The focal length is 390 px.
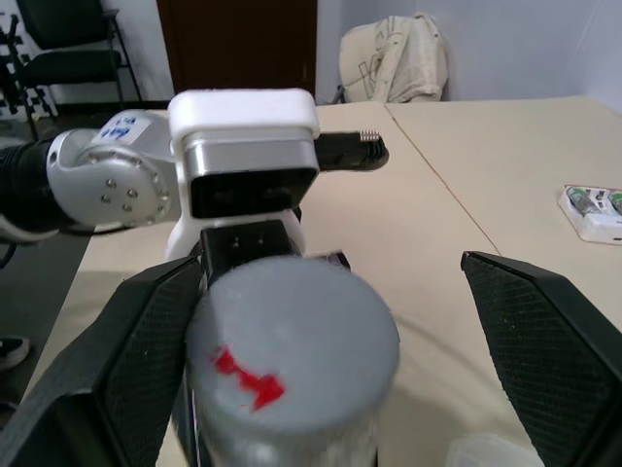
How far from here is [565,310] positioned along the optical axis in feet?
0.218

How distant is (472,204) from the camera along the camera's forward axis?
44.3 cm

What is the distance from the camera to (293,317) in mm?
87

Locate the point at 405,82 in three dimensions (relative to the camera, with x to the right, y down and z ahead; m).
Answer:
(0.291, -0.432, 1.106)

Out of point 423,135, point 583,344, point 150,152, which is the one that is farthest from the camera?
point 423,135

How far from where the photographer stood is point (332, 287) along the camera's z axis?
0.096 m

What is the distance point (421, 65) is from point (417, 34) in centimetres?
10.9

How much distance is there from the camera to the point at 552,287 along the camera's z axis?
7.2 cm

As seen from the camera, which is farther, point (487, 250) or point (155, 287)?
point (487, 250)

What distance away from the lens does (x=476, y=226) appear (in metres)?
0.413

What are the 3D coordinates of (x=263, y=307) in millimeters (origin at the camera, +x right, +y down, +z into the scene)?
(-10, 18, 88)

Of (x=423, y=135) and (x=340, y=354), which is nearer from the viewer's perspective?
(x=340, y=354)

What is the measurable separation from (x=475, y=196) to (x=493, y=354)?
0.410 metres

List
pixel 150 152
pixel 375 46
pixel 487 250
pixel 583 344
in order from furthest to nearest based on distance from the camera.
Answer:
pixel 375 46 > pixel 487 250 > pixel 150 152 > pixel 583 344

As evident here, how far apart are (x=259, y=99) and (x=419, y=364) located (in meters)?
0.239

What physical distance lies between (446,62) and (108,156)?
1.158 m

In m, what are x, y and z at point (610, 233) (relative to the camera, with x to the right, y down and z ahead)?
(0.315, 0.002, 0.390)

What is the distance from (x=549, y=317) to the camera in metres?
0.069

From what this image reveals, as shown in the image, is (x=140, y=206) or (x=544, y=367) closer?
(x=544, y=367)

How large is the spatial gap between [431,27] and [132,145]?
3.733 ft

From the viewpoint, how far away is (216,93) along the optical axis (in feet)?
0.385

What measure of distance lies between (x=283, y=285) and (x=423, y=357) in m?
0.233

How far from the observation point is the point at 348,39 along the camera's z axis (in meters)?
1.346
